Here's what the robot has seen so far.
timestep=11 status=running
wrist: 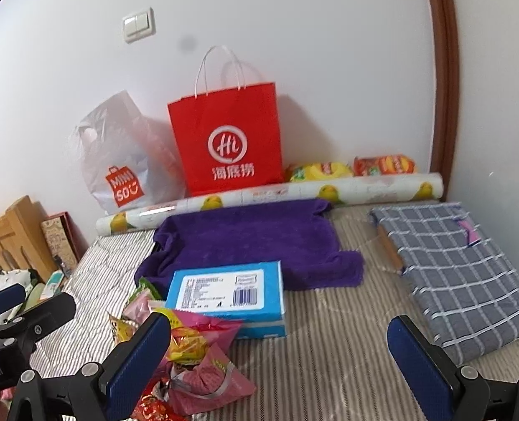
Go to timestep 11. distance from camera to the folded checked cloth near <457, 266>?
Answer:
About 319 millimetres.
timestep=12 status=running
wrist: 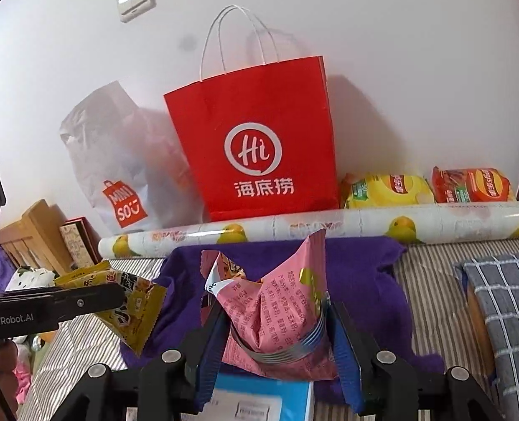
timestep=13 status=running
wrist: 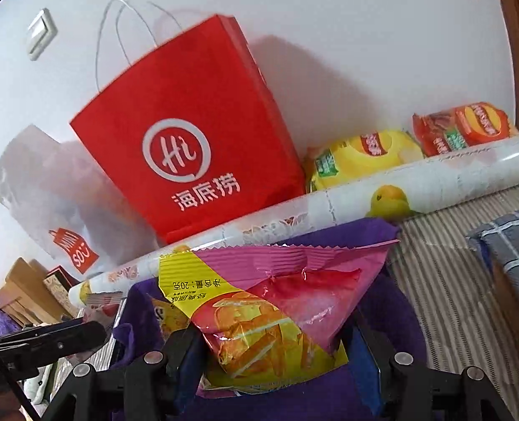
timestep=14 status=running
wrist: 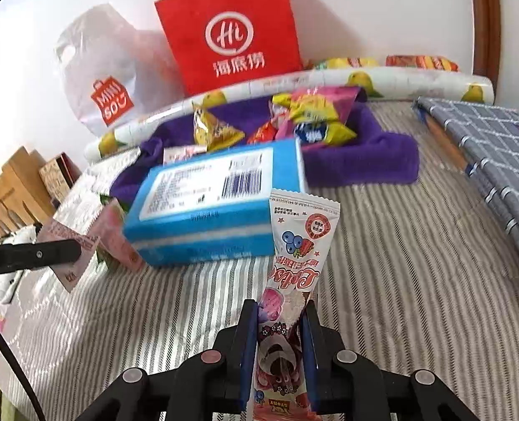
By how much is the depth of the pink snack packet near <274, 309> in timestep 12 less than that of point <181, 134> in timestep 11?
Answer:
436 millimetres.
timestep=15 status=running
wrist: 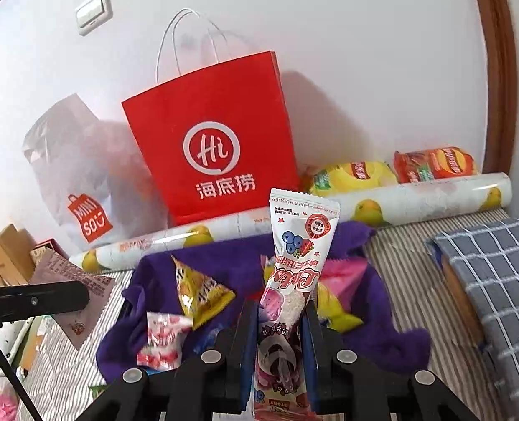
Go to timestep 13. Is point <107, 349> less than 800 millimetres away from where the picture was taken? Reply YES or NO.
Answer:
YES.
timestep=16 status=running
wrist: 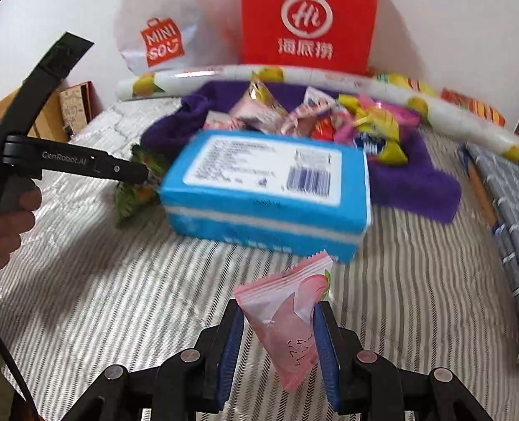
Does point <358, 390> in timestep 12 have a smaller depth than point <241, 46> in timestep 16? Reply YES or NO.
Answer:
YES.
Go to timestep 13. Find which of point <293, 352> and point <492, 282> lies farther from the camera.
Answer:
Point <492, 282>.
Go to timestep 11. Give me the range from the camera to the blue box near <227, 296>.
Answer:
About 306 millimetres.
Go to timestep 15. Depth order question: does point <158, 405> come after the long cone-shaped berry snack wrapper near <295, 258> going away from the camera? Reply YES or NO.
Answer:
NO.
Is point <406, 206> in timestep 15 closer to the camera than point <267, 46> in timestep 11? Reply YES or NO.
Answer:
YES.
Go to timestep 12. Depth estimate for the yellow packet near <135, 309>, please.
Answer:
About 172 millimetres.
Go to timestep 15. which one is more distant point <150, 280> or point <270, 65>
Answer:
Point <150, 280>.
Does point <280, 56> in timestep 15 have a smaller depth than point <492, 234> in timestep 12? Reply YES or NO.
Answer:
NO.
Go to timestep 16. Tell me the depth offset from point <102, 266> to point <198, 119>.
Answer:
About 138 millimetres.
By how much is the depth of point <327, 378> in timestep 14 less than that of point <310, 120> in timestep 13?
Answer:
314 millimetres.
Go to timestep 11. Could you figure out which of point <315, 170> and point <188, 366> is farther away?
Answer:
Point <315, 170>.
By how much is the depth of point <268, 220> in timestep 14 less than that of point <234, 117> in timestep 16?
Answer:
117 millimetres.
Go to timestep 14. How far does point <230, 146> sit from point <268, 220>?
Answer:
About 211 millimetres.
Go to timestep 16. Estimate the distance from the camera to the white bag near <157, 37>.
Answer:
About 391 millimetres.
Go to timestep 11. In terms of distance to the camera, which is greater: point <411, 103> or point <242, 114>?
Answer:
Point <411, 103>.
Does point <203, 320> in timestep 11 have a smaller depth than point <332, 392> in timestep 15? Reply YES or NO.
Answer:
NO.
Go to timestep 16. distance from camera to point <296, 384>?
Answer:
About 121 millimetres.
